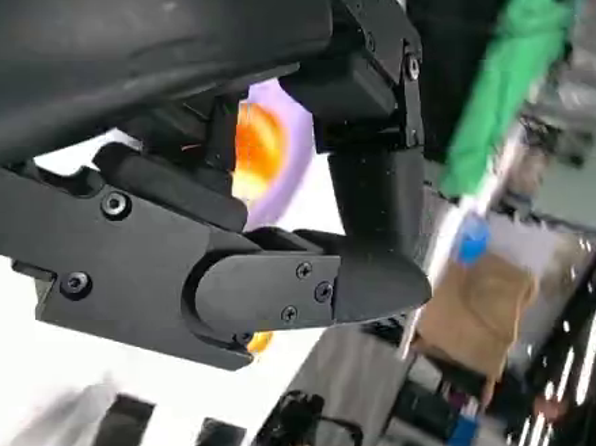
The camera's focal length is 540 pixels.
| the plate at <293, 129> / the surface at <585, 404> distance | 602 cm |
| nearer item, the surface at <577, 384> vs the plate at <293, 129> | the plate at <293, 129> |
| camera range to the surface at <422, 395> | 667 cm |
| farther from camera (the surface at <27, 422> vs the surface at <534, 82>) | the surface at <534, 82> |
| Euclidean distance the surface at <550, 216> to the surface at <577, 384> | 510 cm |
| sensor-to-surface at <550, 216> distance | 122 cm |
| relative depth the surface at <585, 404> wrt the surface at <587, 140> | 395 cm |
| 3D dist the surface at <587, 140> to the surface at <422, 395> | 586 cm |
